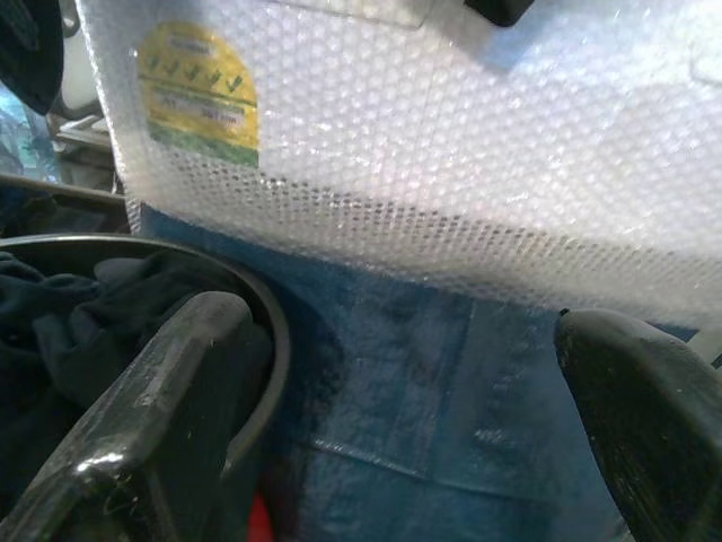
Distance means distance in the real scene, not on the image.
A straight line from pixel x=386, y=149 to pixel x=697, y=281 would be 25 centimeters long.
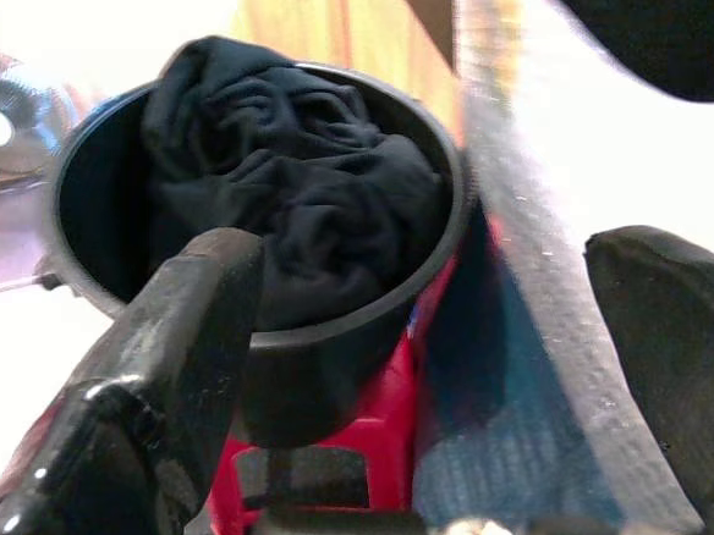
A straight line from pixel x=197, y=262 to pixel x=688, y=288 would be 7 centimeters long.
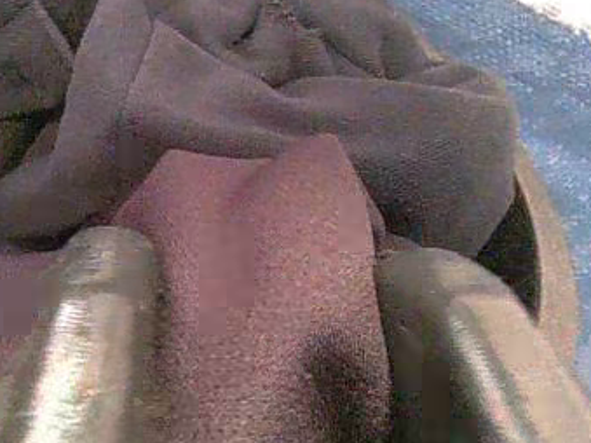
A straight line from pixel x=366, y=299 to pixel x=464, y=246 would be 9 centimeters long.
